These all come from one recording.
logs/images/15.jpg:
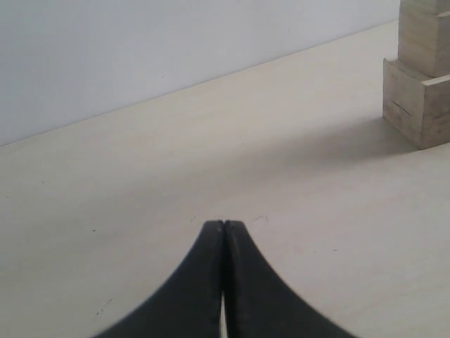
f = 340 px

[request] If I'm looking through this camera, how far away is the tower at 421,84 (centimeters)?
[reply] 34.5 cm
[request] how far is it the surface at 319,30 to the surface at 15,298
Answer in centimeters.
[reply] 62.3 cm
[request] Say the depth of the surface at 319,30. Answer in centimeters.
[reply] 65.6 cm
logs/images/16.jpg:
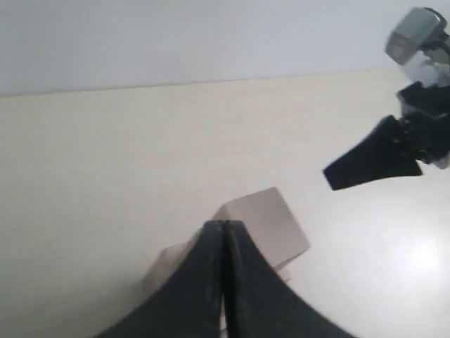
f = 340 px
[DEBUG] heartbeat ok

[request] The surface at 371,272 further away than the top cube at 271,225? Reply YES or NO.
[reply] YES
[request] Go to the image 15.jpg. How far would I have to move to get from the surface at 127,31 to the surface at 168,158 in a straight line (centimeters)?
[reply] 25.1 cm
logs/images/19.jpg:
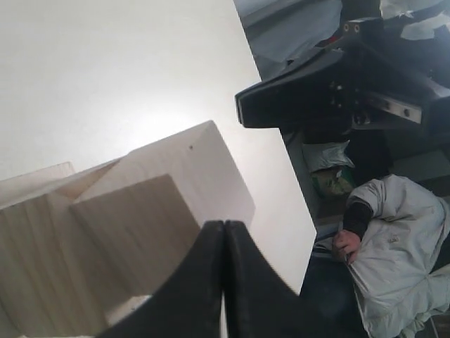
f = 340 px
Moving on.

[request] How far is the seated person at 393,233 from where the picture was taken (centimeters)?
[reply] 116.6 cm
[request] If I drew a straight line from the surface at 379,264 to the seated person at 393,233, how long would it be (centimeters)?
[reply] 12.1 cm
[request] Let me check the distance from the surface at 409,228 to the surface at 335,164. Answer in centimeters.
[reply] 171.6 cm
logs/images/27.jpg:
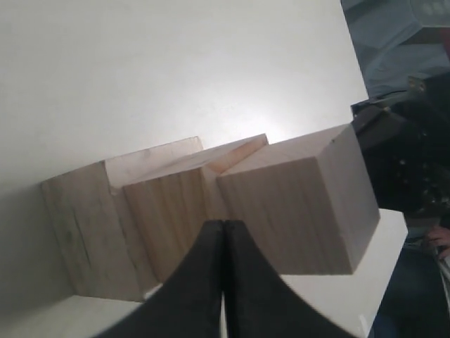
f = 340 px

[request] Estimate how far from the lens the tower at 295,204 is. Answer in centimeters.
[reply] 13.6 cm
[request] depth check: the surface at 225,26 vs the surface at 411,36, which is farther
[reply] the surface at 411,36
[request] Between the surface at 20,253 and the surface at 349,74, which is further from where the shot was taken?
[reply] the surface at 349,74
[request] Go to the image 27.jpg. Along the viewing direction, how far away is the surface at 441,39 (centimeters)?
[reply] 167.6 cm
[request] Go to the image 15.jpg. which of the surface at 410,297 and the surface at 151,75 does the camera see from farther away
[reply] the surface at 151,75
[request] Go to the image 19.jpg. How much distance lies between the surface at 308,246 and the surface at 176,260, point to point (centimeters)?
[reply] 72.6 cm
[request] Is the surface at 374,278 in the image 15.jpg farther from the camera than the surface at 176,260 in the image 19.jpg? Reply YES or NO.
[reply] YES
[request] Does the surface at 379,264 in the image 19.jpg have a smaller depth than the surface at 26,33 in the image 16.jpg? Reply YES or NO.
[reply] NO
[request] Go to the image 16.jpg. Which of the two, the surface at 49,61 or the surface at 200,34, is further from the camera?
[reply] the surface at 200,34
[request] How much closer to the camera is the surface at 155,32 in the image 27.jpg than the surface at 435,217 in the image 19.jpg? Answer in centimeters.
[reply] 82.4 cm
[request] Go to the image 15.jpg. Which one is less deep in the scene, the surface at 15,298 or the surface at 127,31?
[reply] the surface at 15,298
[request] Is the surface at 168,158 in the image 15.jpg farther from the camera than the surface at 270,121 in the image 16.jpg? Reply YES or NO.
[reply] NO
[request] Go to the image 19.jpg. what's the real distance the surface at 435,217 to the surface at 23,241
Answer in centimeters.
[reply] 130.0 cm
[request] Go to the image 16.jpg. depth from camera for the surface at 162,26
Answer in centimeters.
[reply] 45.7 cm
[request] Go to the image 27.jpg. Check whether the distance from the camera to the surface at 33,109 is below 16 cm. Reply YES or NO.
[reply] NO
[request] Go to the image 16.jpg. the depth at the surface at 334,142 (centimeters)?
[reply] 60.6 cm
